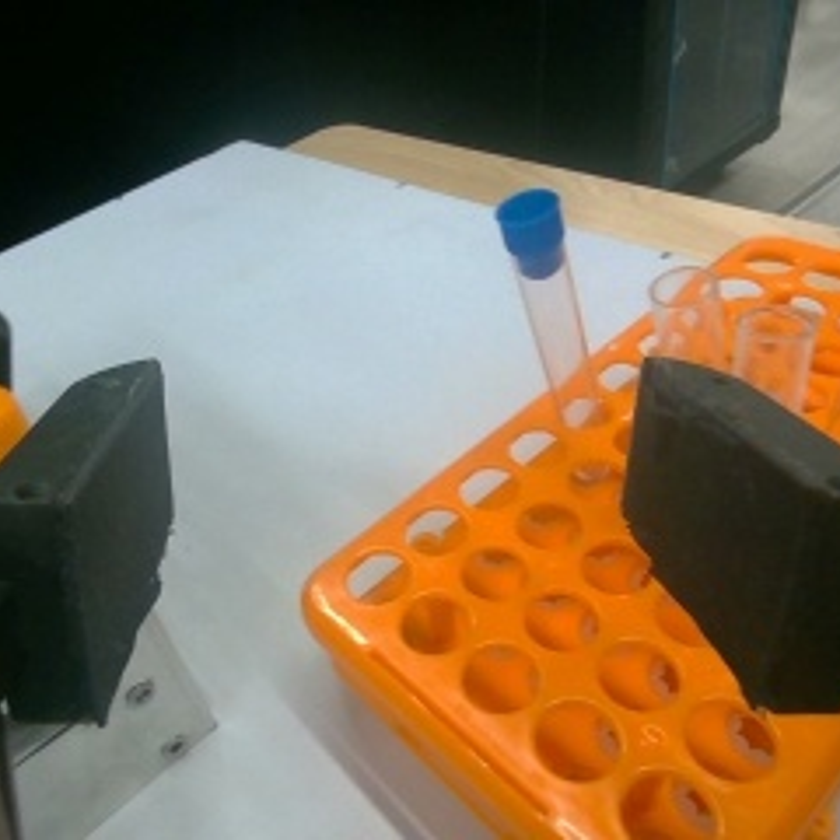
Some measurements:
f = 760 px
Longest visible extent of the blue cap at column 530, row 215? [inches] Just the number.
0.9
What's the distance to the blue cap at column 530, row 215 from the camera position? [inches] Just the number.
7.5
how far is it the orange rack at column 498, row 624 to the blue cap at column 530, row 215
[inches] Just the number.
4.1
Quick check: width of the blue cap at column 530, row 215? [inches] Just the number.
0.6
